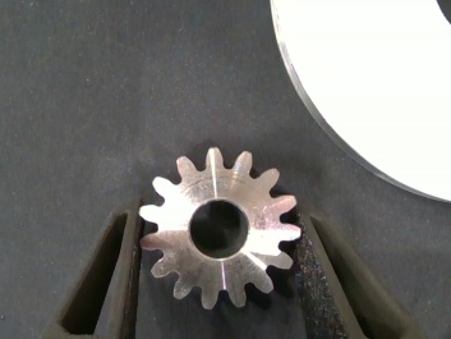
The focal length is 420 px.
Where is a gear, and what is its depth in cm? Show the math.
Position in the image: (219, 237)
Edge pixels: (213, 149), (224, 289)
Size in the image = √((224 - 213)² + (289 - 149)²) = 140 px
Physical size ≈ 3.9 cm
Distance = focal length × physical size / size in the image = 420 × 3.9 / 140 = 11.7 cm
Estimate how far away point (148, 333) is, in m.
0.135
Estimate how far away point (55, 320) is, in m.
0.078
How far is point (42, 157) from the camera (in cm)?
13.1
